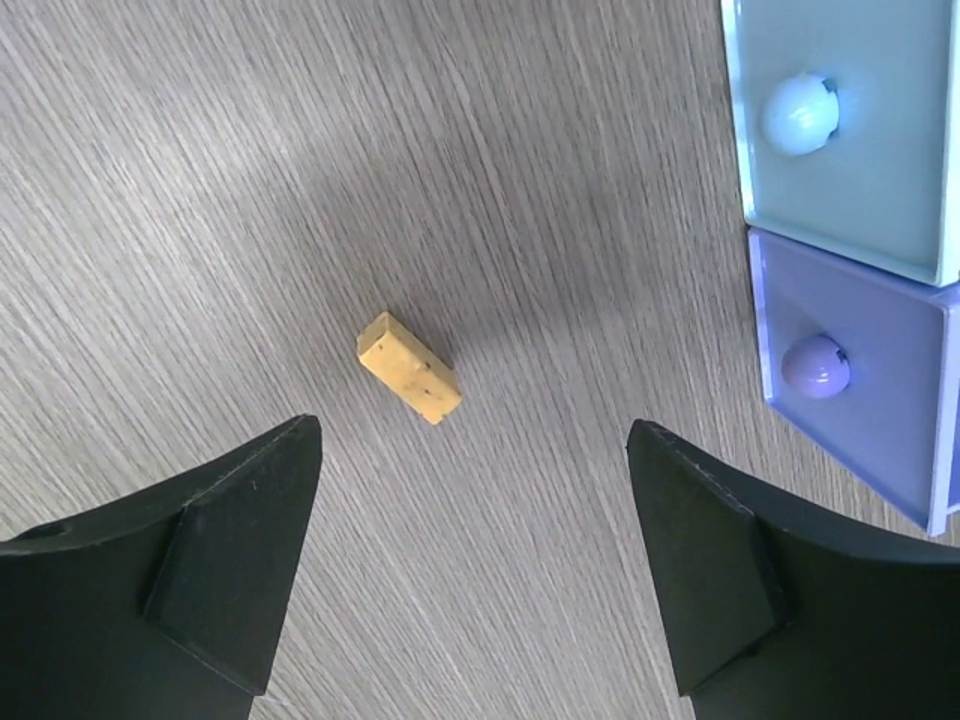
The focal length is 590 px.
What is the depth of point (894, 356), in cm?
15.2
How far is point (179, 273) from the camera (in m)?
0.171
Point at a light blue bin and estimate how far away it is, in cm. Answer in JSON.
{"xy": [746, 150], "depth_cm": 18.4}
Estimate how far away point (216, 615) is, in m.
0.092
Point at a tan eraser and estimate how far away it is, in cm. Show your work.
Position in the image: (408, 368)
Endpoints: (364, 328), (453, 410)
Size in pixels = √((453 - 364)² + (410 - 328)²) = 121 px
Actual size ≈ 3.7 cm
Distance = focal length × actual size / size in pixels = 590 × 3.7 / 121 = 18.0 cm
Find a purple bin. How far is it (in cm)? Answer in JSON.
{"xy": [764, 338], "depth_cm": 21.2}
